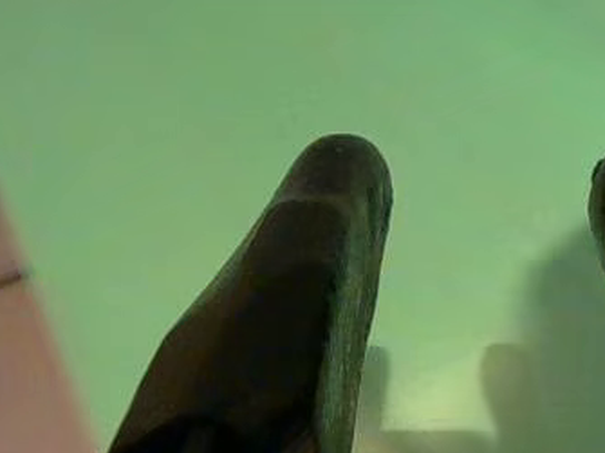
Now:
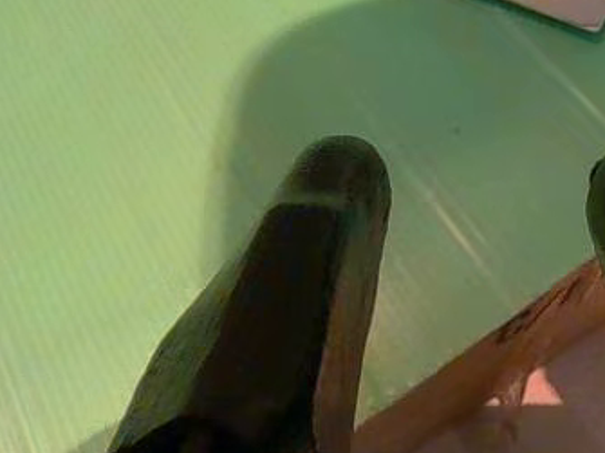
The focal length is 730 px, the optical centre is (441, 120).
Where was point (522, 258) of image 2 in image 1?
out of view
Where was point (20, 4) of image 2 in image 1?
[324, 80]
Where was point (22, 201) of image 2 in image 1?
hidden
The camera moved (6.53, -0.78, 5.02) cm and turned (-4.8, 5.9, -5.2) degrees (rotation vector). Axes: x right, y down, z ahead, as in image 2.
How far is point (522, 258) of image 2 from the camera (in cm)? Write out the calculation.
In image 1: out of view, so can't triangulate
Depth by eye ≈ 20.1 cm
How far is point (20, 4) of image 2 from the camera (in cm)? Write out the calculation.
In image 1: (324, 80)
Lens distortion: small
With the camera's turn undone = (324, 80) rotated by (4.8, -5.9, 5.2) degrees = (251, 2)
Disparity in x = 251 − 20 = 231 px
Pixels from centre = 251 − 441 = -190 px
Depth = (focal length × move right − pixels from centre × move ahead) ÷ disparity = (730 × 6.53 − (-190) × 5.02) ÷ 231 = (4766.9 − (-953.8)) ÷ 231 = 5720.7 ÷ 231 = 24.8 cm
